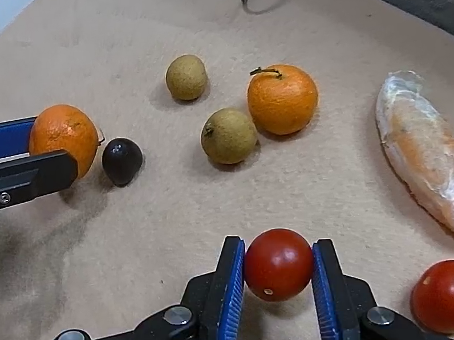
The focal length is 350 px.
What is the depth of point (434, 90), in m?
0.195
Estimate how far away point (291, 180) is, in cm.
17.1
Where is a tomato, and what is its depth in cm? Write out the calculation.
Pixel: (278, 265)
Opposite edges: (278, 228), (278, 301)
Span in pixels = 301 − 228 = 73 px
Physical span ≈ 2.4 cm
Distance from the camera = focal length × physical span / span in pixels = 350 × 2.4 / 73 = 11.5 cm
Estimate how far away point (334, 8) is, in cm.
23.9
